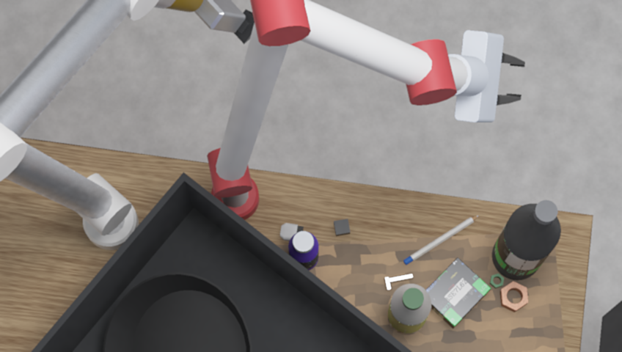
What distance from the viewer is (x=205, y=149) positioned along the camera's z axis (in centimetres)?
322.1

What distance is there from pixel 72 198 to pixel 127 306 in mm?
298

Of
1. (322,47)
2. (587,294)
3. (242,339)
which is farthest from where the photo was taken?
(587,294)

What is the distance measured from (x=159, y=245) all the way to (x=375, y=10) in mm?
1223

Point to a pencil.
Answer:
(439, 240)

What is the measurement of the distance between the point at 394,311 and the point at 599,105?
4.222 ft

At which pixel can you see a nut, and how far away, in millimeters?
(518, 289), 2221 millimeters

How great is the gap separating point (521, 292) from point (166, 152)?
120.3 cm

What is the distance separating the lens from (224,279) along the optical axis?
224.0cm

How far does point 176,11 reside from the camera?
330.2 cm

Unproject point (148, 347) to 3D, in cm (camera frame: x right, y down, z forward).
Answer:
(-24.2, 25.5, 219.4)

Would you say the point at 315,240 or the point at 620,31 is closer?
the point at 315,240

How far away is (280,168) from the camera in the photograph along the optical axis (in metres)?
3.209

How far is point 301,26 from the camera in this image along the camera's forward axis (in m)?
1.513

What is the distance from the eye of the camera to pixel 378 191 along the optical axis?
7.474 ft

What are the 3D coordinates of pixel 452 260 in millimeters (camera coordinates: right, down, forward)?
(217, 130, 2249)

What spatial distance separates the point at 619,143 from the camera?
322.1cm

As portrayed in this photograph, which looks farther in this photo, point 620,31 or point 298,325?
point 620,31

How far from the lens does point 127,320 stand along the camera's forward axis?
2.188 m
